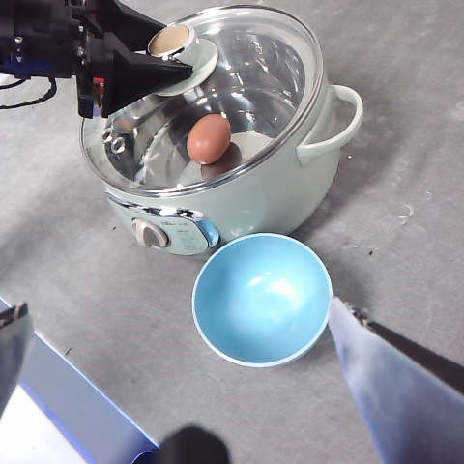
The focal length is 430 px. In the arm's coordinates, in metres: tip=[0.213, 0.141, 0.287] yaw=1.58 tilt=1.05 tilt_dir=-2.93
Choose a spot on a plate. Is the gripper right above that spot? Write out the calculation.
Plate: at (262, 301)
Where the gripper would land: below the image
Error right in the image ≈ -0.008 m
Error up in the image ≈ 0.135 m
Image right, in the arm's axes = (cos(yaw), sin(yaw)) = (cos(1.58), sin(1.58)) = (-0.009, 1.000)
Image up, in the arm's axes = (-sin(yaw), cos(yaw)) = (-1.000, -0.009)
Move = error right · image right + error up · image up = -0.008 · (-0.009, 1.000) + 0.135 · (-1.000, -0.009) = (-0.135, -0.009) m
New position = tip + move = (0.213, 0.141) + (-0.135, -0.009) = (0.078, 0.132) m
Length of the move = √((-0.135)² + (-0.009)²) = 0.135 m
Lined up (within 0.02 m)? 0.135 ≥ 0.02, so no
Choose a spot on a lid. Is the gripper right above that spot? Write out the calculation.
Lid: at (255, 87)
Where the gripper would land: below the image
Error right in the image ≈ 0.019 m
Error up in the image ≈ 0.338 m
Image right, in the arm's axes = (cos(yaw), sin(yaw)) = (cos(1.58), sin(1.58)) = (-0.009, 1.000)
Image up, in the arm's axes = (-sin(yaw), cos(yaw)) = (-1.000, -0.009)
Move = error right · image right + error up · image up = 0.019 · (-0.009, 1.000) + 0.338 · (-1.000, -0.009) = (-0.338, 0.016) m
New position = tip + move = (0.213, 0.141) + (-0.338, 0.016) = (-0.125, 0.157) m
Length of the move = √((-0.338)² + 0.016²) = 0.338 m
Lined up (within 0.02 m)? 0.338 ≥ 0.02, so no
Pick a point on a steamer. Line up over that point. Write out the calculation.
Steamer: at (275, 185)
Where the gripper would land: below the image
Error right in the image ≈ 0.024 m
Error up in the image ≈ 0.191 m
Image right, in the arm's axes = (cos(yaw), sin(yaw)) = (cos(1.58), sin(1.58)) = (-0.009, 1.000)
Image up, in the arm's axes = (-sin(yaw), cos(yaw)) = (-1.000, -0.009)
Move = error right · image right + error up · image up = 0.024 · (-0.009, 1.000) + 0.191 · (-1.000, -0.009) = (-0.191, 0.022) m
New position = tip + move = (0.213, 0.141) + (-0.191, 0.022) = (0.022, 0.163) m
Length of the move = √((-0.191)² + 0.022²) = 0.192 m
Lined up to begin with (within 0.02 m)? 0.192 ≥ 0.02, so no
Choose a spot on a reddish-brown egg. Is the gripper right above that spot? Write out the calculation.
Reddish-brown egg: at (209, 138)
Where the gripper would land: below the image
Error right in the image ≈ -0.034 m
Error up in the image ≈ 0.281 m
Image right, in the arm's axes = (cos(yaw), sin(yaw)) = (cos(1.58), sin(1.58)) = (-0.009, 1.000)
Image up, in the arm's axes = (-sin(yaw), cos(yaw)) = (-1.000, -0.009)
Move = error right · image right + error up · image up = -0.034 · (-0.009, 1.000) + 0.281 · (-1.000, -0.009) = (-0.281, -0.037) m
New position = tip + move = (0.213, 0.141) + (-0.281, -0.037) = (-0.068, 0.104) m
Length of the move = √((-0.281)² + (-0.037)²) = 0.283 m
Lined up (within 0.02 m)? 0.283 ≥ 0.02, so no
